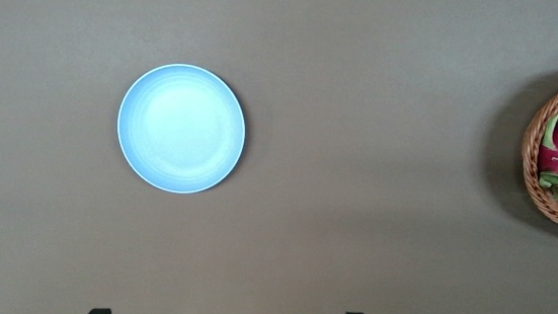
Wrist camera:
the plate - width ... 0.199m
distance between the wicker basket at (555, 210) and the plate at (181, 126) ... 0.576m
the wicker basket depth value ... 0.573m
